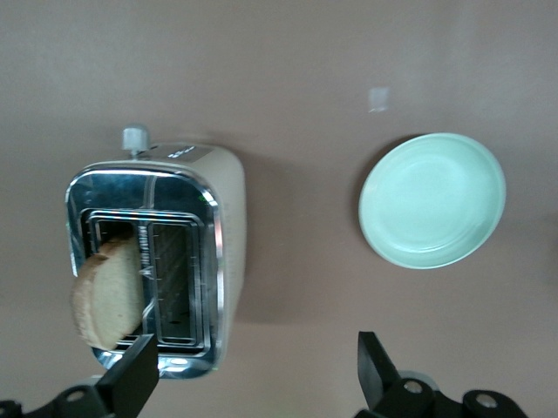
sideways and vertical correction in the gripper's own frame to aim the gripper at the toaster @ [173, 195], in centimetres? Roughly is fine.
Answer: Left 9 centimetres, then up 6 centimetres
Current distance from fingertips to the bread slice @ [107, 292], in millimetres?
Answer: Approx. 222 millimetres
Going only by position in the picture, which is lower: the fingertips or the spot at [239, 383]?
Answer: The spot at [239, 383]
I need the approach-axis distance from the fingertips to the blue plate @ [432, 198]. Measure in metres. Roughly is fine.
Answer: Approx. 0.33 metres
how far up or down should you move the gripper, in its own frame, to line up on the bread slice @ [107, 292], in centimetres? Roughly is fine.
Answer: Down 3 centimetres
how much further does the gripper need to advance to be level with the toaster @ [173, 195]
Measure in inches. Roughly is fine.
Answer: Approx. 6 inches
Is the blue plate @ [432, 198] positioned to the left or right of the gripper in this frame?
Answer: Right
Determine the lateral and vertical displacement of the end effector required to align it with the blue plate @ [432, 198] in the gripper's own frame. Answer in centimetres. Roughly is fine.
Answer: Right 23 centimetres, then up 5 centimetres
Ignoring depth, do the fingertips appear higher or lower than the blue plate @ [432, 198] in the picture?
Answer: Lower
